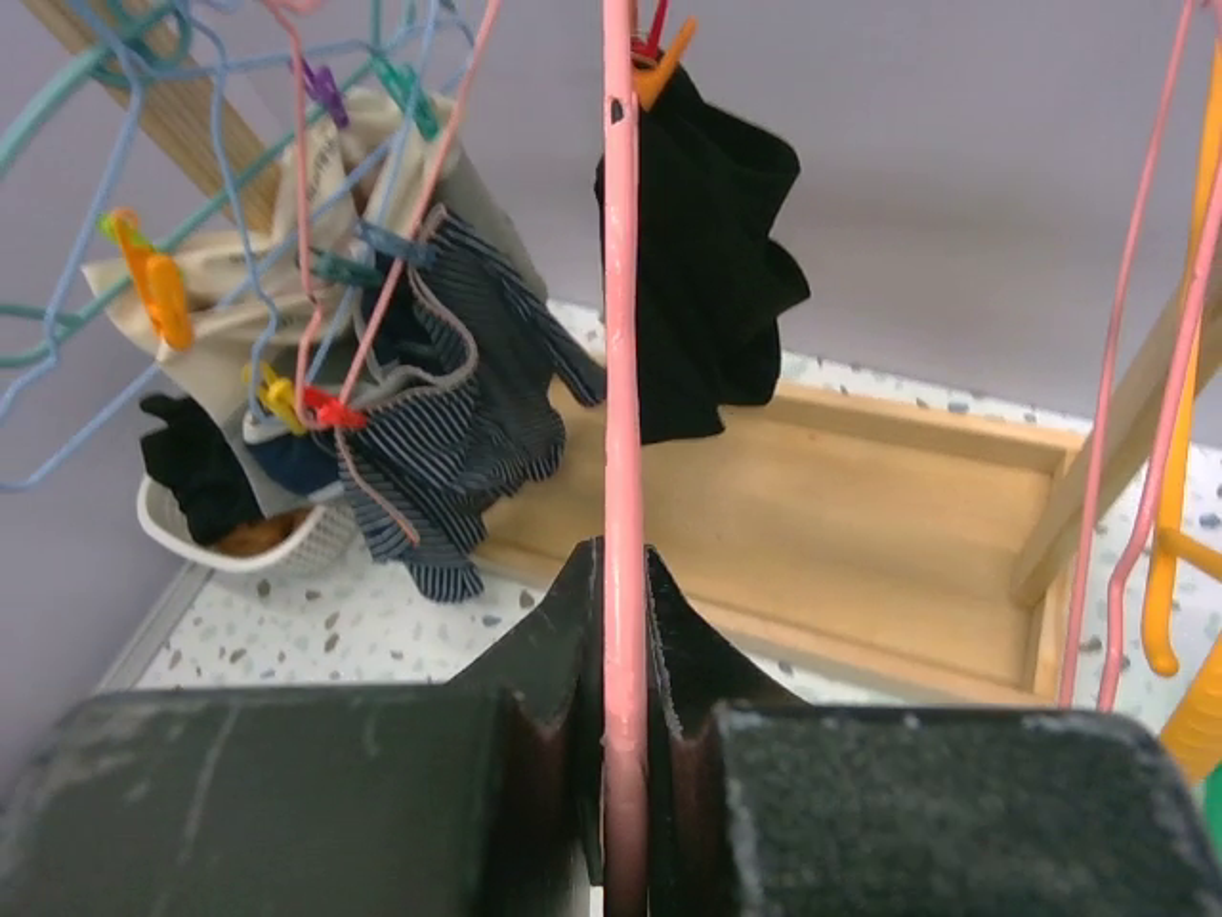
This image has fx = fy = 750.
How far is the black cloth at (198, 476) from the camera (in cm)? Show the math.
Physical size ≈ 15.5 cm
Edge pixels: (152, 396), (230, 532)
Size in pixels = √((230 − 152)² + (532 − 396)²) = 157 px
Distance = focal length × physical size / size in pixels = 750 × 15.5 / 157 = 74.0 cm
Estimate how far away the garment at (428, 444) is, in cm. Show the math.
Physical size ≈ 20.9 cm
Edge pixels: (367, 540), (527, 289)
Size in pixels = √((527 − 367)² + (540 − 289)²) = 298 px
Distance = focal length × physical size / size in pixels = 750 × 20.9 / 298 = 52.6 cm
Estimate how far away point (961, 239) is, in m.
0.57
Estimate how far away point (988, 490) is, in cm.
65.1
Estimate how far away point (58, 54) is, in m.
0.62
